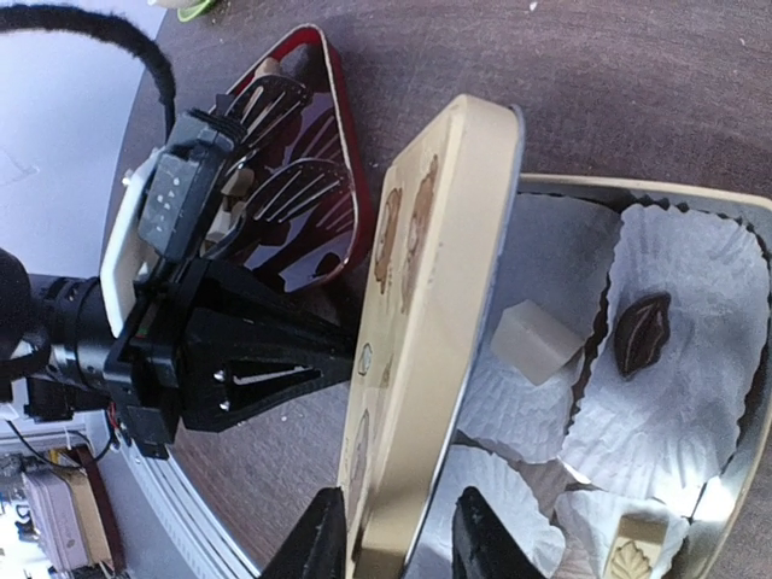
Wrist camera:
Q: Relative move from jaws to the chocolate seen at 642,334 (inches)?
A: 3.3 inches right; 0.9 inches up; 1.7 inches forward
Q: is it lined up with the lid seen at 449,186 within 1.6 inches or not
A: No
